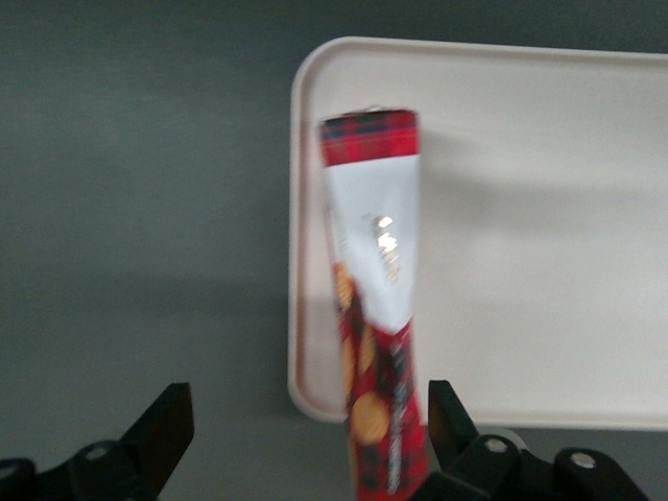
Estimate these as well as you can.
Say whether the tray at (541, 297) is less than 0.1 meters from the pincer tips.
no

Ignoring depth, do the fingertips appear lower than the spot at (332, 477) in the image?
no

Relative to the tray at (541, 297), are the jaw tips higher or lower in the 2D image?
lower

